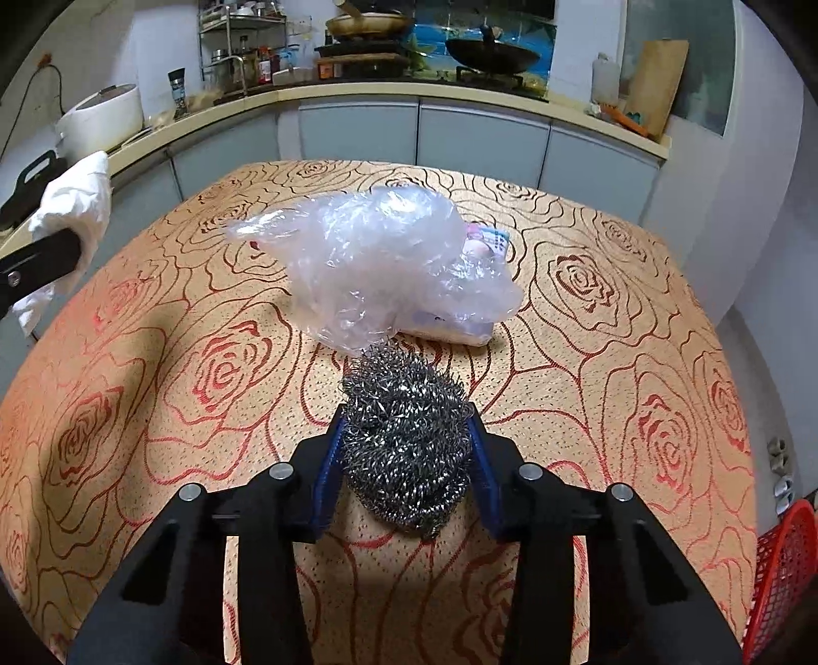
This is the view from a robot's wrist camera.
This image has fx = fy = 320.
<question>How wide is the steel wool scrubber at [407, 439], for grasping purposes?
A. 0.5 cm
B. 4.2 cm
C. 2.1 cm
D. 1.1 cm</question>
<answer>B</answer>
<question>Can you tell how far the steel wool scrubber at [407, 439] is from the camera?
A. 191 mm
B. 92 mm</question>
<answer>B</answer>
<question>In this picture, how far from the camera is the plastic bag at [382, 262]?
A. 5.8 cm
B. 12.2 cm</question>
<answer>B</answer>
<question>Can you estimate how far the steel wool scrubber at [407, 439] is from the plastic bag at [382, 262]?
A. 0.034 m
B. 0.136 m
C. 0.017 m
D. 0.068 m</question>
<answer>D</answer>
